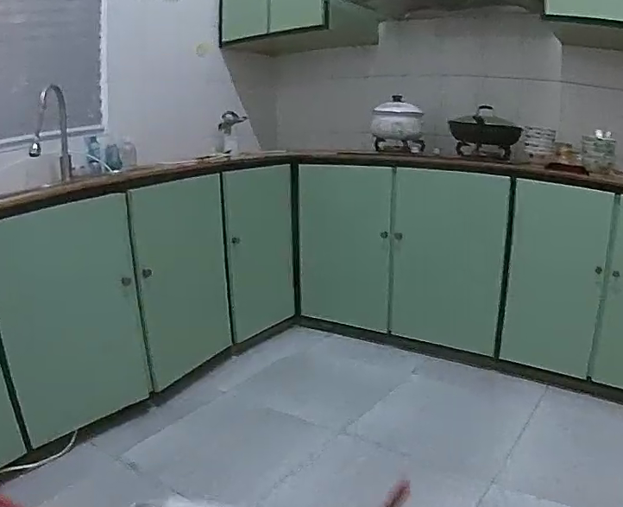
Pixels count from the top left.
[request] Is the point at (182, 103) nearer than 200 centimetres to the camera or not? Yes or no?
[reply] No
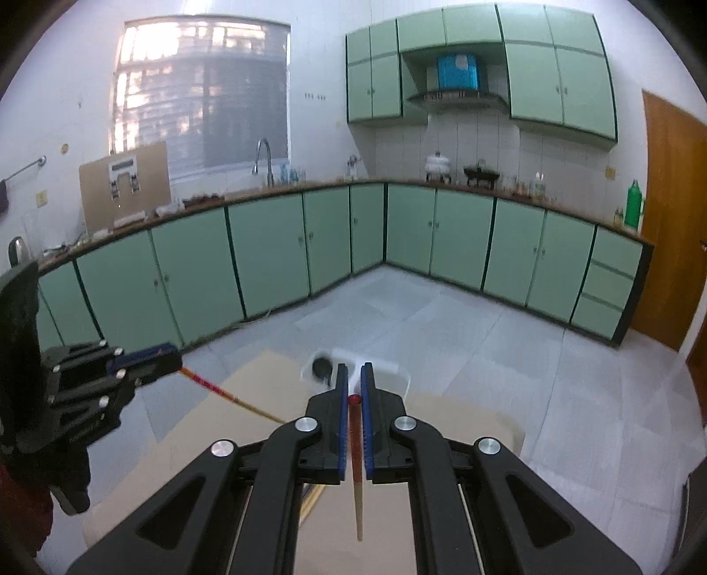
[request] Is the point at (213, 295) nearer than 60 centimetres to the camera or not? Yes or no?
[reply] No
